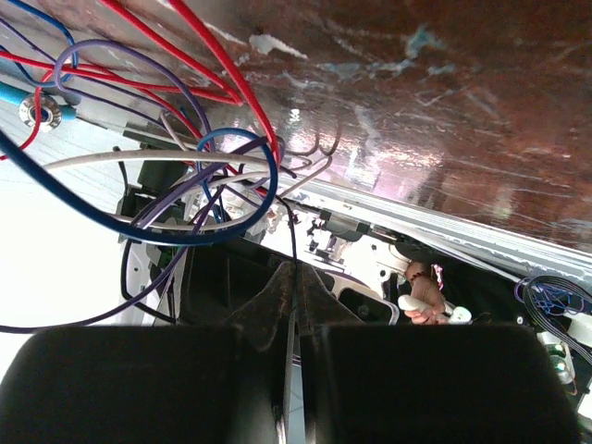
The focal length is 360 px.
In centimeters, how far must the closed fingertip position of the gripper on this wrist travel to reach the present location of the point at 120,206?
43.7

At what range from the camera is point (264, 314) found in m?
0.090

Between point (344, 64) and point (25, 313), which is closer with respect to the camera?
point (344, 64)

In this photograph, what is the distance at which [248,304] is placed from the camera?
0.098 m

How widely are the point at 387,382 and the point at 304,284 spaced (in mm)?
83

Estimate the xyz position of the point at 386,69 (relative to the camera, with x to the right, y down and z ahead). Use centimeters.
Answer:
(1.6, -2.8, 6.6)

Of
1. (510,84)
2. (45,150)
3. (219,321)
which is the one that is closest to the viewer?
(510,84)

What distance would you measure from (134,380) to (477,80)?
62mm

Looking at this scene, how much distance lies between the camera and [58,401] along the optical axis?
0.030m

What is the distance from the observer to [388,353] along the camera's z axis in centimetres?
3.2

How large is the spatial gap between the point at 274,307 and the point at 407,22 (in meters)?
0.070

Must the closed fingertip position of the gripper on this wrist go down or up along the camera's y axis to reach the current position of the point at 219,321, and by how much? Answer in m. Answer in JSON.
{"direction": "down", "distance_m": 0.030}

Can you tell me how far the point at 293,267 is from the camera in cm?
13.3

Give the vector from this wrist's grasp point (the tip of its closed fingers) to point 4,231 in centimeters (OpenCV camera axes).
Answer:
(-53.9, -0.5, 51.6)

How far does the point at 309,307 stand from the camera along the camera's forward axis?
3.70 inches

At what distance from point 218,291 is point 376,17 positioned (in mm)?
172

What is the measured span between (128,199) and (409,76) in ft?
1.693

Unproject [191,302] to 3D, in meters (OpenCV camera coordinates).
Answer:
(-0.052, 0.038, 0.176)

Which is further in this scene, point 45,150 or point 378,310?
point 45,150

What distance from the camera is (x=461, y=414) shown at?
1.13 inches

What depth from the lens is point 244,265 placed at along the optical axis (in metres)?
0.224

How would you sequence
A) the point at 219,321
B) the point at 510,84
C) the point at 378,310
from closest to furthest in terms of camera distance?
the point at 510,84, the point at 219,321, the point at 378,310

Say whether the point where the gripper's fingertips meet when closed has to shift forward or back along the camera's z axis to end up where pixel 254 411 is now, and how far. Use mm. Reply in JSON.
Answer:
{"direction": "back", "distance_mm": 97}

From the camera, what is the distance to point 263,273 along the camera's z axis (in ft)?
0.742

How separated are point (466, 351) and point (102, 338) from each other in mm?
33

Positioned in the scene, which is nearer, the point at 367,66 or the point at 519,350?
the point at 519,350

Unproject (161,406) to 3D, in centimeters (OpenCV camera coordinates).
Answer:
(-1.1, 1.5, 2.9)
